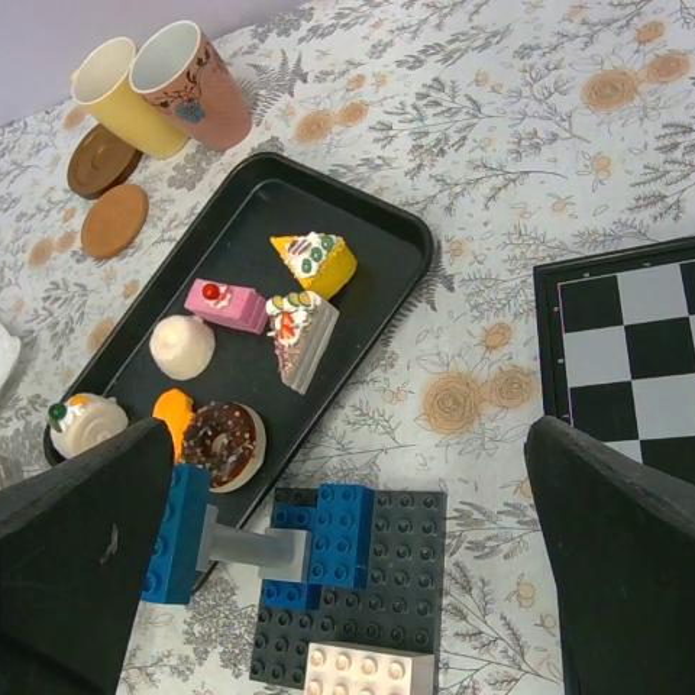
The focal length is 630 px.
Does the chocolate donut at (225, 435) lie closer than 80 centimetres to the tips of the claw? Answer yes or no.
yes

